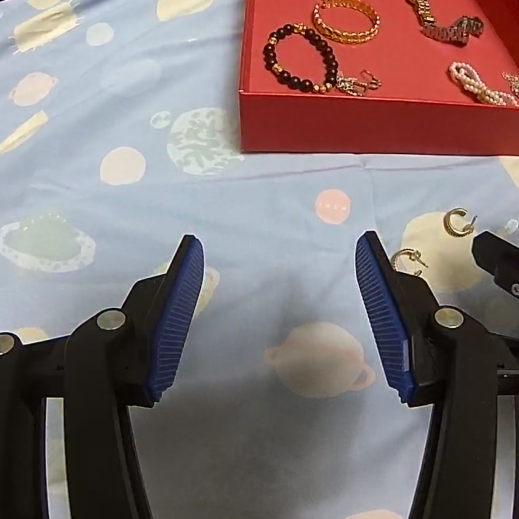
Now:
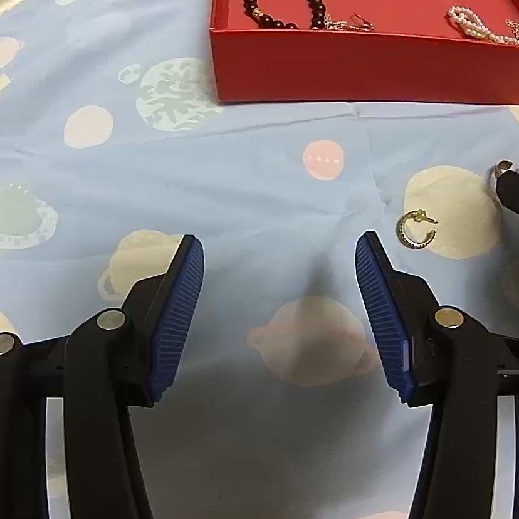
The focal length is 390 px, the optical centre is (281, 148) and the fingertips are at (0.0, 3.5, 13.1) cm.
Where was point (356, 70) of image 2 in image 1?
[364, 127]
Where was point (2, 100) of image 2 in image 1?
[41, 136]
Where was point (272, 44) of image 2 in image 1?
[291, 104]
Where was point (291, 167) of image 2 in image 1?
[304, 211]
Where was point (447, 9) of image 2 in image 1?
[449, 64]
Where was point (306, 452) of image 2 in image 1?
[305, 457]
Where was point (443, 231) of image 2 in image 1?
[433, 271]
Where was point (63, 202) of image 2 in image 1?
[100, 233]
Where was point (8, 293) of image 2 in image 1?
[47, 311]
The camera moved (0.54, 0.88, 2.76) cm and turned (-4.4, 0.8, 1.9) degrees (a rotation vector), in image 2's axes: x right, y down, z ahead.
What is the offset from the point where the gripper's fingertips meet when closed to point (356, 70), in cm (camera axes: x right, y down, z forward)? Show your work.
In image 1: (364, 127)
Lens distortion: too large to triangulate
Estimated depth ≈ 17.9 cm
Right of the camera ≈ 3.6 cm
Down from the camera ≈ -3.7 cm
Offset = (right, down, depth) − fingertips = (3.6, -3.7, 17.9) − (0.0, 3.5, 13.1) = (3.6, -7.2, 4.8) cm
Between the fingers? no
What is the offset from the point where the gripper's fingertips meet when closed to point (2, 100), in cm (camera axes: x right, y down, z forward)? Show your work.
In image 1: (41, 136)
Lens distortion: too large to triangulate
Estimated depth ≈ 18.3 cm
Right of the camera ≈ -16.2 cm
Down from the camera ≈ -2.8 cm
Offset = (right, down, depth) − fingertips = (-16.2, -2.8, 18.3) − (0.0, 3.5, 13.1) = (-16.2, -6.3, 5.2) cm
Between the fingers? no
